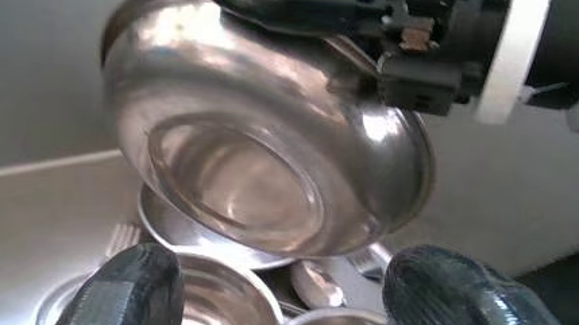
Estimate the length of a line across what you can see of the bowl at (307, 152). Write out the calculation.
Actual size: about 16.3 cm
Endpoints: (103, 62), (423, 203)
Apparent size = sqrt((423 - 103)^2 + (203 - 62)^2) = 350 px
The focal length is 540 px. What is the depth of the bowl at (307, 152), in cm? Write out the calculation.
Depth = focal length * actual size / apparent size = 540 * 16.3 / 350 = 25.1 cm
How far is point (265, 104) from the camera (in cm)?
21.7
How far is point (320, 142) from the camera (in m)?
0.222
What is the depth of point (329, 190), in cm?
24.6
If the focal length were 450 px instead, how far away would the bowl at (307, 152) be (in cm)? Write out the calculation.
Depth = focal length * actual size / apparent size = 450 * 16.3 / 350 = 21.0 cm
